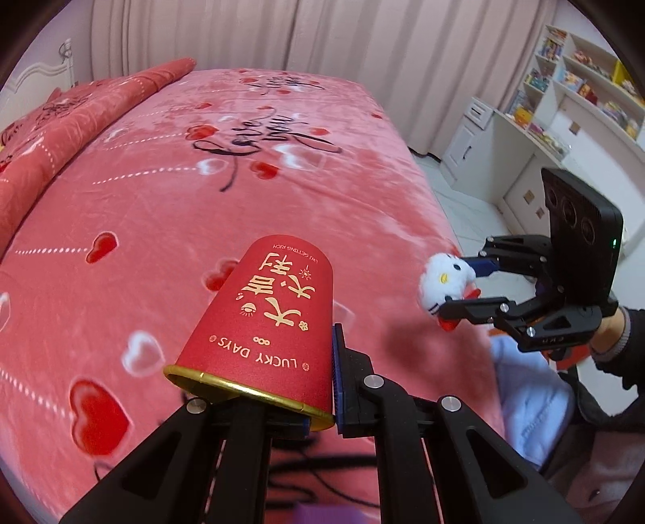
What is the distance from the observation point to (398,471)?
0.043 metres

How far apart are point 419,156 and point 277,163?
70.59 inches

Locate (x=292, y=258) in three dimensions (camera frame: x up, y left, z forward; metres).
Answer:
(0.009, 0.013, 0.111)

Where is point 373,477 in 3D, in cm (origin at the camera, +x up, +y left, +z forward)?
(-18.3, -4.8, 17.0)

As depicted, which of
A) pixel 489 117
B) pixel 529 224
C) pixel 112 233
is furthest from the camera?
pixel 529 224

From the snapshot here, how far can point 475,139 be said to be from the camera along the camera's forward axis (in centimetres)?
123.0

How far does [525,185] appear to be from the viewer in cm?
133.9

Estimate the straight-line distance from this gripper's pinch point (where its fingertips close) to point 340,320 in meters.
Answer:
0.129

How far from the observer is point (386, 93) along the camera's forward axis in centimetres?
134.2

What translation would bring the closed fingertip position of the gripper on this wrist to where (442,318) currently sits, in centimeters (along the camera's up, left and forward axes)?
(0.4, -9.1, 3.9)

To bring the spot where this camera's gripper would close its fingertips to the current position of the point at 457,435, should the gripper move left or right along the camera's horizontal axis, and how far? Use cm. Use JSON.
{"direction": "right", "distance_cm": 3.8}

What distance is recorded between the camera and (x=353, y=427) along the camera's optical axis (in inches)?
2.58

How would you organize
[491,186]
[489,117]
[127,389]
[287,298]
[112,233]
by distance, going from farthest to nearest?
1. [491,186]
2. [489,117]
3. [112,233]
4. [127,389]
5. [287,298]

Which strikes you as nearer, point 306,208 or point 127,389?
point 127,389

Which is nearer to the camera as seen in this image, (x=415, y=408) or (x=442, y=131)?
(x=415, y=408)

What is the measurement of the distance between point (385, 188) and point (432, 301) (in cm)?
30.8

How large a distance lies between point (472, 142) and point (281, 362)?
6.015ft

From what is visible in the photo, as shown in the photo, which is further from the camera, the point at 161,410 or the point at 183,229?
the point at 183,229

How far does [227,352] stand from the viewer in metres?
0.072

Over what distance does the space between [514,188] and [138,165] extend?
2.264m

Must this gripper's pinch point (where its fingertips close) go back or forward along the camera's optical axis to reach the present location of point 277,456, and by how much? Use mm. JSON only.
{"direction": "forward", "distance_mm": 43}

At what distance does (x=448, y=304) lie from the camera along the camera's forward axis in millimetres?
161

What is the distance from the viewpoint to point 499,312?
13.8 cm

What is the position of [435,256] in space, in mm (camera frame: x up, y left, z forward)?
(17, -90, 182)

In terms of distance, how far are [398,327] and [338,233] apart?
0.143 metres

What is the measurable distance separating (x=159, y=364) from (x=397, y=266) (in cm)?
29.9

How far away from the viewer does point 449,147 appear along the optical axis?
1.522 metres
